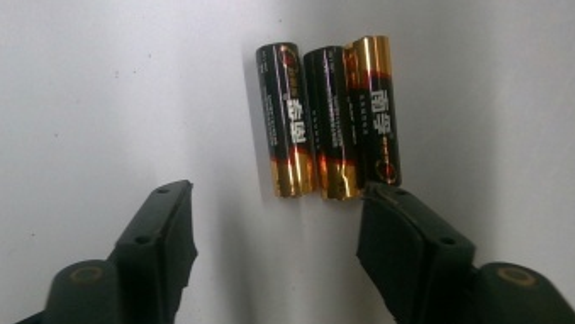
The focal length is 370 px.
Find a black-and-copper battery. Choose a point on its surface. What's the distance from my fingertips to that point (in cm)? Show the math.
Where the fingertips would meet: pixel (276, 221), depth ≈ 11.2 cm
Black-and-copper battery: pixel (279, 58), depth ≈ 11.9 cm
Ahead = object depth - fingertip depth = 11.9 - 11.2 = 0.7 cm
Right of the fingertips ≈ 0.2 cm
Down from the fingertips ≈ -5.2 cm
Straight-line distance = √(ahead² + right² + down²) = √(0.7² + 0.2² + (-5.2)²) = 5.3 cm
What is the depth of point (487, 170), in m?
0.137
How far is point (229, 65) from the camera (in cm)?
12.8
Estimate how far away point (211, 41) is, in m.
0.127
